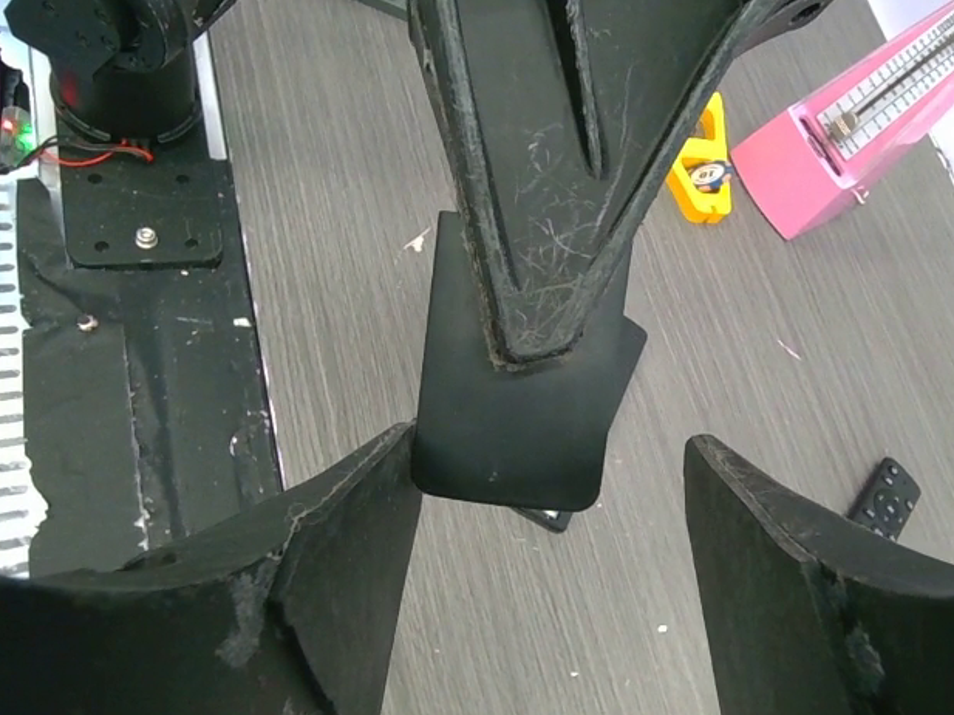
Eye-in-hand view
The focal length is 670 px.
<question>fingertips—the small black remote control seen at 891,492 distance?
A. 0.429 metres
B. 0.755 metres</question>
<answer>A</answer>
